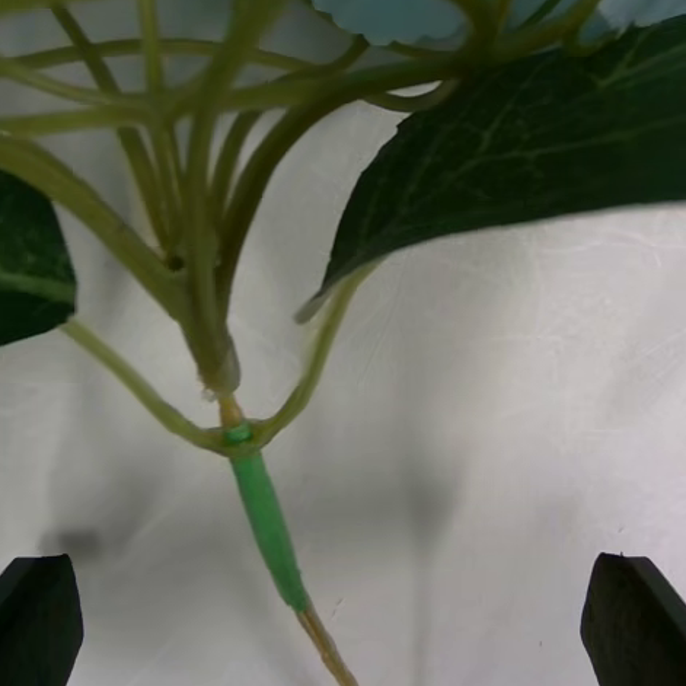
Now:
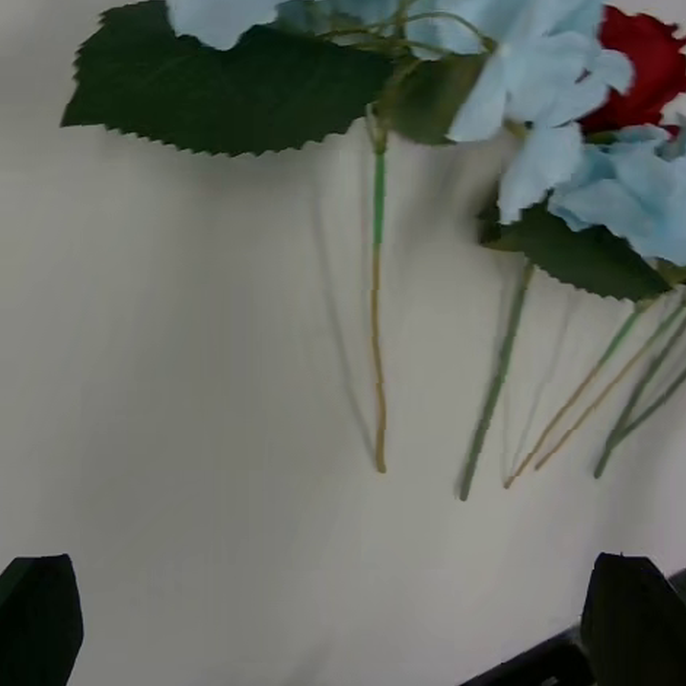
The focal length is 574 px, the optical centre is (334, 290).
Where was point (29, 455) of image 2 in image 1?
[130, 502]
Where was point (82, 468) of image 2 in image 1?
[225, 551]
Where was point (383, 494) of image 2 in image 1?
out of view
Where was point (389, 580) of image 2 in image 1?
out of view
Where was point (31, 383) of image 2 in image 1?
[167, 350]
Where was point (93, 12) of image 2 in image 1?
out of view
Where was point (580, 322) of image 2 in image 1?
out of view
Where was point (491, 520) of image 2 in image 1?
out of view
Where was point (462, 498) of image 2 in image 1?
out of view
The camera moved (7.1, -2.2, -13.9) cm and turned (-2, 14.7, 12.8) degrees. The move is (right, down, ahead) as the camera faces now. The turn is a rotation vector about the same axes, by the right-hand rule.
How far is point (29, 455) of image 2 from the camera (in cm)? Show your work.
In image 1: (130, 502)
Lens distortion: small
Corrected for the turn = (130, 502) rotated by (2, -14.7, -12.8) degrees = (9, 566)
Disparity in y = 566 - 455 = 111 px
Pixels from centre = 566 - 290 = 276 px
Depth = (focal length * move down - pixels from centre * move ahead) / disparity = (574 * (-2.2) - 276 * (-13.9)) / 111 = (-1262.8 - (-3836.4)) / 111 = 2573.6 / 111 = 23.2 cm
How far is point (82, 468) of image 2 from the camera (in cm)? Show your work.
In image 1: (225, 551)
Lens distortion: small
Corrected for the turn = (225, 551) rotated by (2, -14.7, -12.8) degrees = (130, 580)
Disparity in y = 580 - 468 = 112 px
Pixels from centre = 580 - 290 = 290 px
Depth = (focal length * move down - pixels from centre * move ahead) / disparity = (574 * (-2.2) - 290 * (-13.9)) / 112 = (-1262.8 - (-4031)) / 112 = 2768.2 / 112 = 24.7 cm
